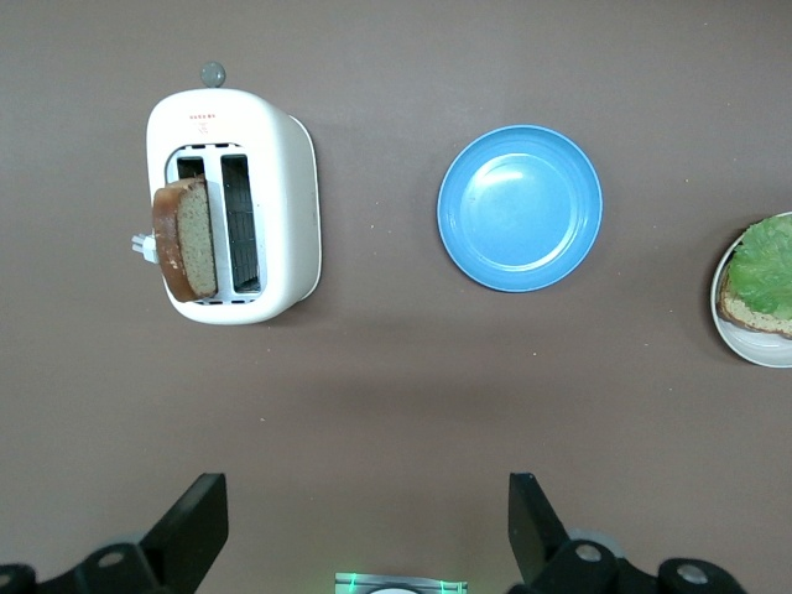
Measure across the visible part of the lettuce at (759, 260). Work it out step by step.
Actual size: about 11.0 cm
Edges: (759, 222), (759, 311)
Size in the image = 311 - 222 = 89 px
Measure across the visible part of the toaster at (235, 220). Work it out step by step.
Actual size: about 21.6 cm
Edges: (226, 89), (243, 323)
Size in the image = sqrt((243 - 226)^2 + (323 - 89)^2) = 235 px
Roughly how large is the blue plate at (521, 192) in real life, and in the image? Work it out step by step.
Actual size: about 19.9 cm
Edges: (520, 125), (520, 291)
Size in the image = 291 - 125 = 166 px
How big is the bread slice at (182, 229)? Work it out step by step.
Actual size: about 10.1 cm
Edges: (177, 181), (190, 300)
Size in the image = sqrt((190 - 177)^2 + (300 - 181)^2) = 120 px
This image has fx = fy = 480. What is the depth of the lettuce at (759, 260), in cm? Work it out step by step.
Depth = focal length * actual size / size in the image = 480 * 11.0 / 89 = 59.3 cm
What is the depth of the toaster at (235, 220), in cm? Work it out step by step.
Depth = focal length * actual size / size in the image = 480 * 21.6 / 235 = 44.1 cm
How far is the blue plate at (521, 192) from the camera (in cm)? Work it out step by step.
Depth = focal length * actual size / size in the image = 480 * 19.9 / 166 = 57.5 cm
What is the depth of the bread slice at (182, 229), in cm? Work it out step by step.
Depth = focal length * actual size / size in the image = 480 * 10.1 / 120 = 40.4 cm
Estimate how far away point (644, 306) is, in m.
0.619
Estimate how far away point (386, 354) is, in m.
0.639
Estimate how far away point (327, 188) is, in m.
0.599
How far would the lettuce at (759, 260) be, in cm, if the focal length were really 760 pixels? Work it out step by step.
Depth = focal length * actual size / size in the image = 760 * 11.0 / 89 = 93.9 cm
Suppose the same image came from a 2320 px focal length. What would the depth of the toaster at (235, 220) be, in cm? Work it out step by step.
Depth = focal length * actual size / size in the image = 2320 * 21.6 / 235 = 213.2 cm
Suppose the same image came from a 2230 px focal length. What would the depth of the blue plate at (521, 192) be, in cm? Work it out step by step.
Depth = focal length * actual size / size in the image = 2230 * 19.9 / 166 = 267.3 cm
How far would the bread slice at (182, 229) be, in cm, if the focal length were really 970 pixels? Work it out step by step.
Depth = focal length * actual size / size in the image = 970 * 10.1 / 120 = 81.6 cm
